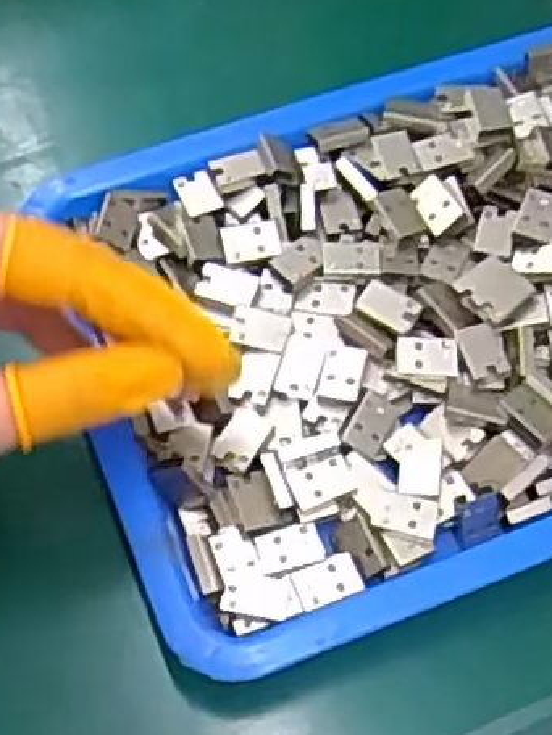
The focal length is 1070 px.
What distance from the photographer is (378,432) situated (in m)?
0.314

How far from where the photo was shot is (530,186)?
0.341m

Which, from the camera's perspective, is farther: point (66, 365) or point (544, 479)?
point (544, 479)

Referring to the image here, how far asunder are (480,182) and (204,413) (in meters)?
0.117

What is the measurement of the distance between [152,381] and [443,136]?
0.146 m

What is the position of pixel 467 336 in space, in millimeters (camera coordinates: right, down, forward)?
(57, -9, 321)

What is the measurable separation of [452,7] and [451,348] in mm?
240

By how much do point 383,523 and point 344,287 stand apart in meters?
0.078

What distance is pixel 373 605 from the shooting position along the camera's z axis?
274 millimetres

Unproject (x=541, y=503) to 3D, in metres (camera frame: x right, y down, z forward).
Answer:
(0.075, 0.039, 0.301)

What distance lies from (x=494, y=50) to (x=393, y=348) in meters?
0.120

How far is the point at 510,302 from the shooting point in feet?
1.069

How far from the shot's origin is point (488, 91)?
0.360m

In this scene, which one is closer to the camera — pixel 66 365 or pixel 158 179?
pixel 66 365

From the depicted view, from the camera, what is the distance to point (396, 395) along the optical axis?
1.045ft

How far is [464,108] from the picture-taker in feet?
1.179

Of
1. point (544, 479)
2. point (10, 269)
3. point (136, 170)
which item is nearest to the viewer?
point (10, 269)

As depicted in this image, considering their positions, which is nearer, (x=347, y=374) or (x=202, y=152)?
(x=347, y=374)

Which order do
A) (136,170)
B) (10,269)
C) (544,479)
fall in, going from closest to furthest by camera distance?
(10,269), (544,479), (136,170)

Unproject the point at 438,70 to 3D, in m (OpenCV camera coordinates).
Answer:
(0.055, -0.100, 0.368)

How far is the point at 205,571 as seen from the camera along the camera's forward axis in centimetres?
30.0

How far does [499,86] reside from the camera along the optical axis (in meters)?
0.360

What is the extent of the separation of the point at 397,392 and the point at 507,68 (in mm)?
129
